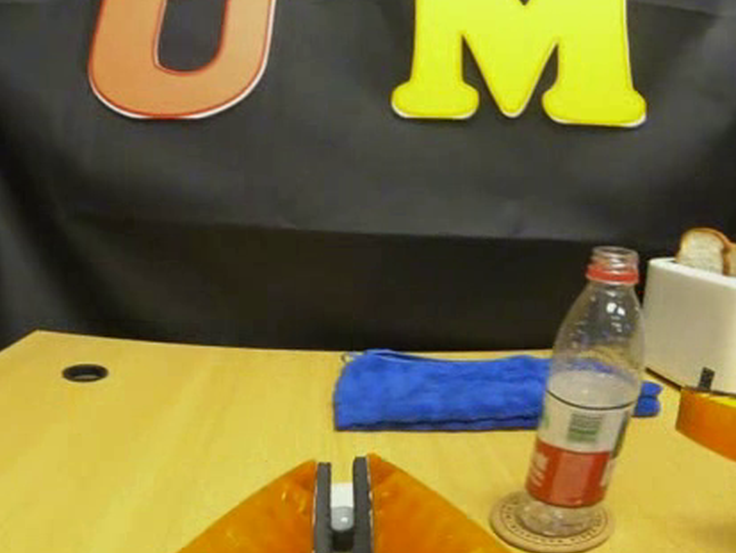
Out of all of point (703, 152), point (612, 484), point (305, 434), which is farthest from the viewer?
point (703, 152)

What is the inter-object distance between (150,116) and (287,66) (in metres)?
0.201

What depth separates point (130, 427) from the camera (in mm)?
465

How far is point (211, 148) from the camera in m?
0.698

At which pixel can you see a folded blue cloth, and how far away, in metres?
(460,387), 0.556 metres

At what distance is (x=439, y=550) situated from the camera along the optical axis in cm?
10.7

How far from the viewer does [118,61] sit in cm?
69.4

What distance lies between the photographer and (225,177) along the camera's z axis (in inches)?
27.46

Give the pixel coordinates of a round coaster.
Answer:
(549, 528)

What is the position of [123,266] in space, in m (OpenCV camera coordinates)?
(-0.332, -0.011, 0.727)

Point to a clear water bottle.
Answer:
[585,387]

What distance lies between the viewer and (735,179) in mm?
651

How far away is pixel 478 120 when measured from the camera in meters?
0.673

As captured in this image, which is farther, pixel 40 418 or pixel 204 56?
pixel 204 56

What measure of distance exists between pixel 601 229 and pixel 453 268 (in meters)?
0.200

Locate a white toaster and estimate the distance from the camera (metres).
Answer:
(724, 318), 0.506 metres

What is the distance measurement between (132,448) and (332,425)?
184 millimetres

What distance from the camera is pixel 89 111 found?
27.28 inches

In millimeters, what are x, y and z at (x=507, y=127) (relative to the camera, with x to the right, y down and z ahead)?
(175, -208, 671)

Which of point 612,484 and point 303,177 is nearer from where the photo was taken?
point 612,484

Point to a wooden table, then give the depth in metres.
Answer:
(15, 505), 0.312 metres

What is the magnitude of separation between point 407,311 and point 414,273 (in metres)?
0.056
